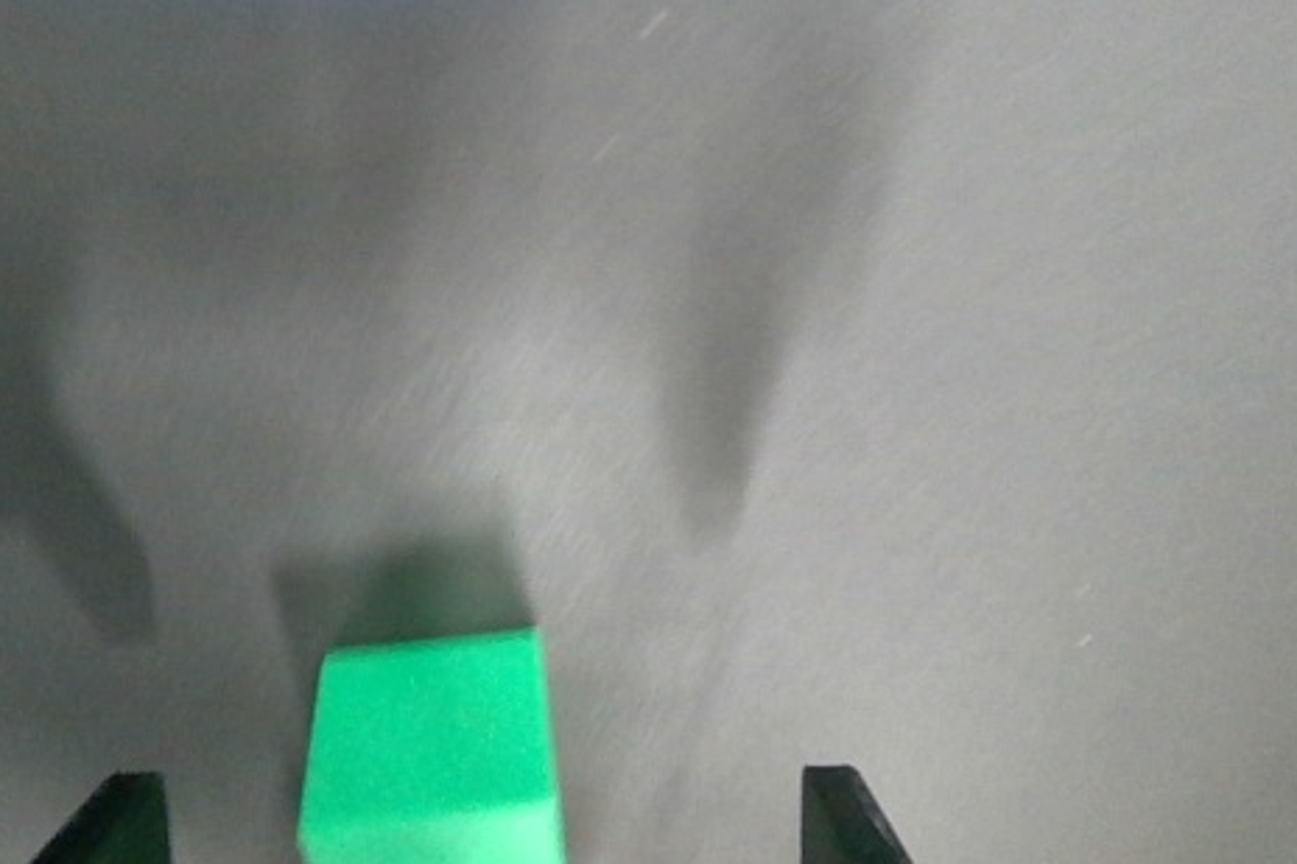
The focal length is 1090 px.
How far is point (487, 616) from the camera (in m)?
0.177
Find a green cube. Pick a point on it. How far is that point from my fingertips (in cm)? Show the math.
Where the fingertips would meet: pixel (488, 841), depth ≈ 16.4 cm
Green cube: pixel (431, 845), depth ≈ 15.0 cm
Forward = object depth - fingertip depth = 15.0 - 16.4 = -1.4 cm
Right of the fingertips ≈ -0.7 cm
Down from the fingertips ≈ -0.5 cm
Straight-line distance = sqrt(forward^2 + right^2 + down^2) = sqrt((-1.4)^2 + (-0.7)^2 + (-0.5)^2) = 1.6 cm
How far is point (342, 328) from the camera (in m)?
0.149
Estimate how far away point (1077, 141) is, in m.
0.149
